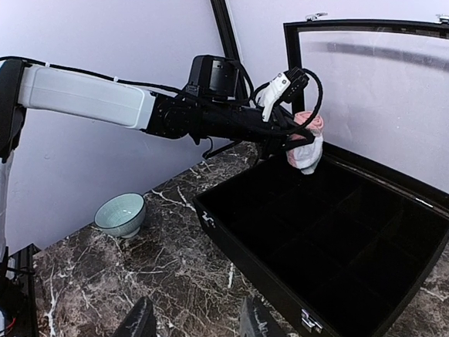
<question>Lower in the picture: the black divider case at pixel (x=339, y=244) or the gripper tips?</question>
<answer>the gripper tips</answer>
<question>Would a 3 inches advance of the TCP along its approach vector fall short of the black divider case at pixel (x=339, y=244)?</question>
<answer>yes</answer>
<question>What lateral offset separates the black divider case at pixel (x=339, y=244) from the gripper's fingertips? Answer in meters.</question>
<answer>right by 0.190</answer>
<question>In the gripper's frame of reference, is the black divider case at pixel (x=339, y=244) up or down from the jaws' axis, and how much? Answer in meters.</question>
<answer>down by 0.132</answer>
